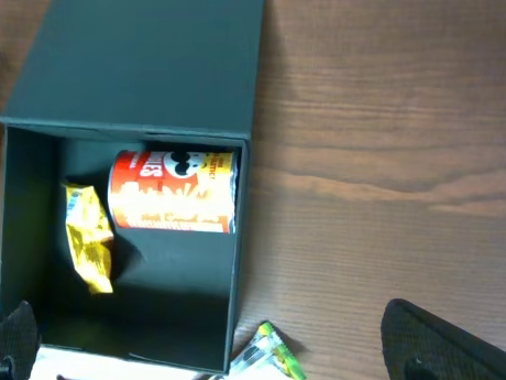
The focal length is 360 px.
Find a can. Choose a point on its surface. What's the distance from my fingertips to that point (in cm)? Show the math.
Where the fingertips would meet: at (202, 327), depth ≈ 9.5 cm
Can: at (174, 190), depth ≈ 27.8 cm
Forward = object depth - fingertip depth = 27.8 - 9.5 = 18.3 cm
Right of the fingertips ≈ -2.2 cm
Down from the fingertips ≈ -4.0 cm
Distance = √(forward² + right² + down²) = √(18.3² + (-2.2)² + (-4.0)²) = 18.9 cm
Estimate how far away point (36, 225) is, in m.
0.331
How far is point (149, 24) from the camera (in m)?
0.308
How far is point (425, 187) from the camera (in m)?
0.317
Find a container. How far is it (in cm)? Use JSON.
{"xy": [20, 209], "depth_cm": 30.6}
